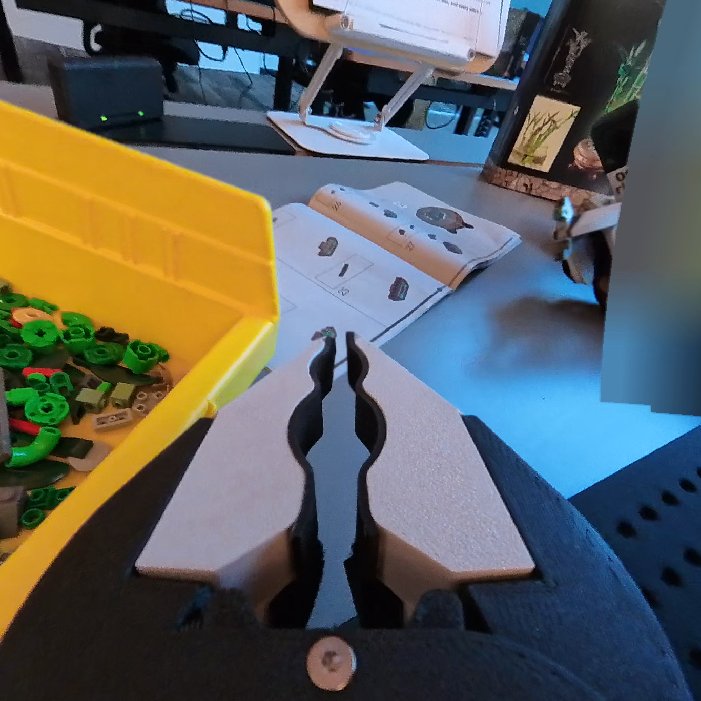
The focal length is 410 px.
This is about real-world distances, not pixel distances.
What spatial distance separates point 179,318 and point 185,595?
179 mm

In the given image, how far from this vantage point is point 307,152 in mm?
578

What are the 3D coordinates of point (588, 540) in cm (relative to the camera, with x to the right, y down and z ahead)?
(3.9, 3.2, 6.7)

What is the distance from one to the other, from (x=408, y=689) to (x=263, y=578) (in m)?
0.030

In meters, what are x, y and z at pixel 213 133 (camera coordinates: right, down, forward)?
(-0.175, -0.270, 0.539)

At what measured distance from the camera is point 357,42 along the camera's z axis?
50.7 cm

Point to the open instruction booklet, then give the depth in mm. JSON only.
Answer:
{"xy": [384, 251], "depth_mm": 387}

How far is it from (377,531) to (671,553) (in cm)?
19.9

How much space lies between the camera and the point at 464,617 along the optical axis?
0.190 feet

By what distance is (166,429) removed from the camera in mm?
142

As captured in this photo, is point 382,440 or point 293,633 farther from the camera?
point 382,440

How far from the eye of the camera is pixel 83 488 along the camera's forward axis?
0.121 meters

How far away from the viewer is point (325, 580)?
163mm

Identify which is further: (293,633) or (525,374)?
(525,374)

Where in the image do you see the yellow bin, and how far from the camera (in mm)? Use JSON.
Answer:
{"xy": [118, 225], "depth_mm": 202}

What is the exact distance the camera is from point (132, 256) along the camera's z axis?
0.679 feet

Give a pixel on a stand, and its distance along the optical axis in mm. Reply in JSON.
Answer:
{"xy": [409, 38], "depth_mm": 520}

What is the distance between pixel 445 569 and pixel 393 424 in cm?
3.5

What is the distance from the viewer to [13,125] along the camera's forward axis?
19.1 cm
